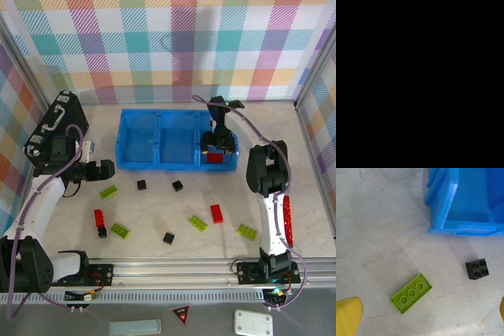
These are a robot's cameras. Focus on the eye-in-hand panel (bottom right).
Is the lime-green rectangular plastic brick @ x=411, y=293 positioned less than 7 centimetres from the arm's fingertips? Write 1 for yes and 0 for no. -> 0
